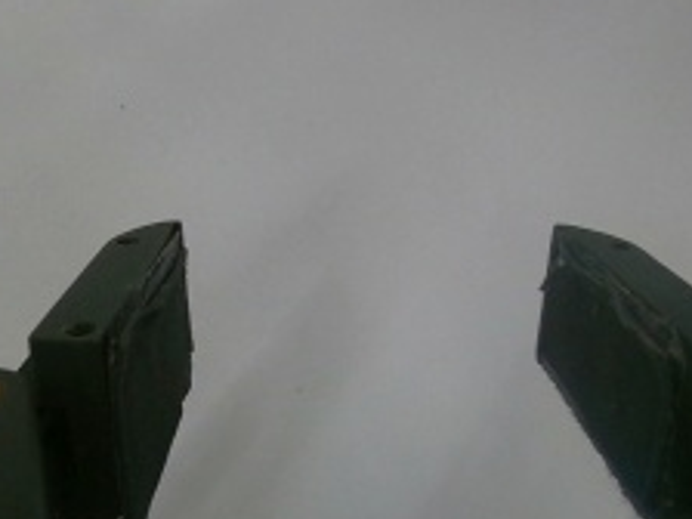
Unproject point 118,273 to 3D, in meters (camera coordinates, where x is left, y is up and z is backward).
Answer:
(0.032, -0.002, -0.093)

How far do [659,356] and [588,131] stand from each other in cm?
13.7

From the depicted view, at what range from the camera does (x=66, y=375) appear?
78mm

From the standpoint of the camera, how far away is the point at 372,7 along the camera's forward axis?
0.665 feet

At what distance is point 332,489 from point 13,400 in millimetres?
94

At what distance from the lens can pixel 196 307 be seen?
0.530 feet

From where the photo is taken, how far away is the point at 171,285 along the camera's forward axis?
0.334 ft

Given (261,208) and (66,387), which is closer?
(66,387)

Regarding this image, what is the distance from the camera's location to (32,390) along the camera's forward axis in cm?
7.8

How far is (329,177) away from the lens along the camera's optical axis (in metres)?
0.181

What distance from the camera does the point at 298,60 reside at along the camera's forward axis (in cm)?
19.1

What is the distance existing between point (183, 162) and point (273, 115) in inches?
1.10

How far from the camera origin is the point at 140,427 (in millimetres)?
87

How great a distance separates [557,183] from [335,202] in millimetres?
66

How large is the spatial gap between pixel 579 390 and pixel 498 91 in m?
0.124

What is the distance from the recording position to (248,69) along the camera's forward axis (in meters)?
0.187

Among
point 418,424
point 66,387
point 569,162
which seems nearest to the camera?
point 66,387

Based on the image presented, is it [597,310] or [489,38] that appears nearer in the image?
[597,310]

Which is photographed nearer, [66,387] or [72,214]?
[66,387]

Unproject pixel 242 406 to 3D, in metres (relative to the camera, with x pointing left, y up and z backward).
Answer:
(0.024, -0.035, -0.156)

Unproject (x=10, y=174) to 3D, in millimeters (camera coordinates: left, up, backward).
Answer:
(83, 21, -164)

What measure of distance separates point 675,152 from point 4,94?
0.626 feet

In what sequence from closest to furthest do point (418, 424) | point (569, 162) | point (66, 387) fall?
point (66, 387)
point (418, 424)
point (569, 162)
